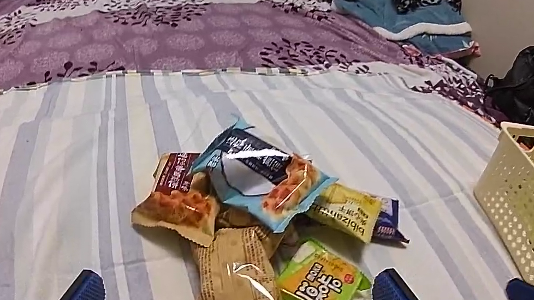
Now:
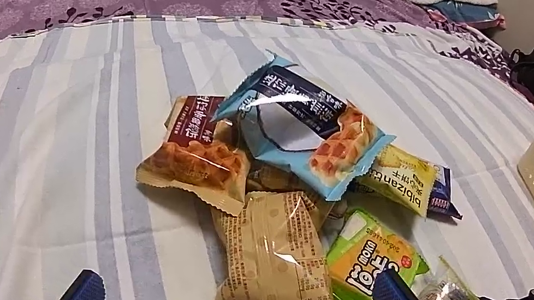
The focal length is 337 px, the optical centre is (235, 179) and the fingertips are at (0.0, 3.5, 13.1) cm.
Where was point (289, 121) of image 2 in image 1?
[247, 173]
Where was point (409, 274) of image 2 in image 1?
[351, 289]
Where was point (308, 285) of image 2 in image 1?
[260, 295]
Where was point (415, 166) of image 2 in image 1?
[360, 200]
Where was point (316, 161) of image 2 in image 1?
[267, 203]
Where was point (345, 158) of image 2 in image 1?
[290, 199]
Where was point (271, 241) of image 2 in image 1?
[232, 263]
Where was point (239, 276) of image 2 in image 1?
[209, 290]
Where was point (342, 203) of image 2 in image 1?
[293, 234]
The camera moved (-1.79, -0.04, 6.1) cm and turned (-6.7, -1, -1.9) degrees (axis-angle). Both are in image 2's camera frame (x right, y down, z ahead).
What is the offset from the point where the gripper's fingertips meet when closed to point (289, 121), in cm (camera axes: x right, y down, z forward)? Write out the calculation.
Same point in image 1: (247, 173)
Lens distortion: small
Without the rotation = (247, 173) rotated by (6.7, 1, 1.9) degrees = (254, 134)
Disparity in x = 254 - 289 = -35 px
Pixels from centre = 254 - 235 = 19 px
Depth = (focal length · move right - pixels from centre · move ahead) / disparity = (337 · (-1.79) - 19 · 6.1) / (-35) = (-603.23 - 115.9) / (-35) = -719.13 / (-35) = 20.5 cm
Right of the camera = (x - centre x) · depth / focal length = (289 - 235) · 20.5 / 337 = 3.3 cm
Down from the camera = (y - centre y) · depth / focal length = (121 - 179) · 20.5 / 337 = -3.5 cm
Offset = (right, down, depth) - fingertips = (3.3, -3.5, 20.5) - (0.0, 3.5, 13.1) = (3.3, -7.0, 7.4) cm
Would the fingertips close on that exact spot? no
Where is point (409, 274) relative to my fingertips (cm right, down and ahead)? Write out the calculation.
Same point in image 1: (351, 289)
Lens distortion: too large to triangulate
Depth by eye ≈ 18.3 cm
Right of the camera ≈ 10.8 cm
Down from the camera ≈ 5.9 cm
Offset = (right, down, depth) - fingertips = (10.8, 5.9, 18.3) - (0.0, 3.5, 13.1) = (10.8, 2.4, 5.2) cm
Would the fingertips close on that exact spot? no
